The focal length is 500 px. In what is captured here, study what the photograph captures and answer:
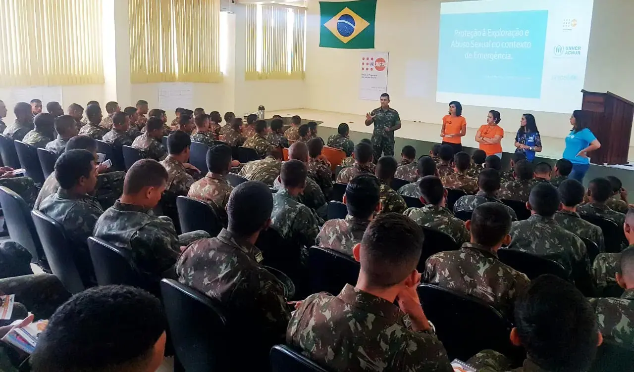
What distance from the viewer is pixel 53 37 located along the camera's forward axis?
868cm

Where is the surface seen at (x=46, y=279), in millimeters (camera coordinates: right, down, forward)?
(-1301, 449, 2414)

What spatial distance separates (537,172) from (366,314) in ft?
12.5

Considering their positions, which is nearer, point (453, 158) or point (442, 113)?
point (453, 158)

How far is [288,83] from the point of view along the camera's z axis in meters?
14.0

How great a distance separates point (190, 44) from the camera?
11.0 m

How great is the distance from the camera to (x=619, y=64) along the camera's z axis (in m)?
9.07

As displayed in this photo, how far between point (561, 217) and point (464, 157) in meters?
1.56

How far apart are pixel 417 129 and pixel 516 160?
496cm

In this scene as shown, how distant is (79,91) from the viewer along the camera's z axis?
9258 mm

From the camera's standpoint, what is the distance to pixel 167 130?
6.82m

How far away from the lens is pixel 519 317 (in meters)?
1.49

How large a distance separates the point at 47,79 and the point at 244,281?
27.6 feet

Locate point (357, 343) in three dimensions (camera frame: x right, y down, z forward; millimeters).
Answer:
(121, 471, 1503)

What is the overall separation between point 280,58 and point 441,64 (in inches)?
176

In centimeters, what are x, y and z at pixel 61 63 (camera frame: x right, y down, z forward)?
(-453, -217, 889)

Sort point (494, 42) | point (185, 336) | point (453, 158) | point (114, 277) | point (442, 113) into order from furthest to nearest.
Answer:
point (442, 113) > point (494, 42) > point (453, 158) > point (114, 277) > point (185, 336)

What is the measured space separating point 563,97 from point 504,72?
1.23 m

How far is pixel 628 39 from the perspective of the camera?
893 cm

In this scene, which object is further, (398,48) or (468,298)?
(398,48)

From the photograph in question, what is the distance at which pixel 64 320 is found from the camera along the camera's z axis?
1.04m

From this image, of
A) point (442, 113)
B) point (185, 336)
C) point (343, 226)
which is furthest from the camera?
point (442, 113)

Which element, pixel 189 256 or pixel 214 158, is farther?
pixel 214 158
